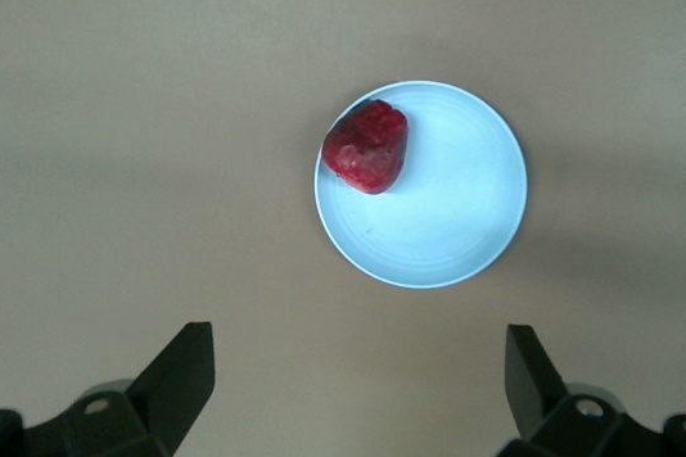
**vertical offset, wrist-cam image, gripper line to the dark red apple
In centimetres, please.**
Shift 5.6 cm up to line up.

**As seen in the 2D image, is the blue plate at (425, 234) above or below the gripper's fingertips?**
In the 2D image, the blue plate at (425, 234) is above the gripper's fingertips.

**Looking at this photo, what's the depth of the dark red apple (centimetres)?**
The depth is 41.1 cm.

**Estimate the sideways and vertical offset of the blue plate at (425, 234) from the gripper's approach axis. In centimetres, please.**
Go 4.5 cm right and 3.5 cm down.

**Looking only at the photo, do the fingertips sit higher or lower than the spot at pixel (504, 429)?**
The fingertips are higher in the photo.

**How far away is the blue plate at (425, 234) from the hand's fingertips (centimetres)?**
I estimate 33.5 cm.

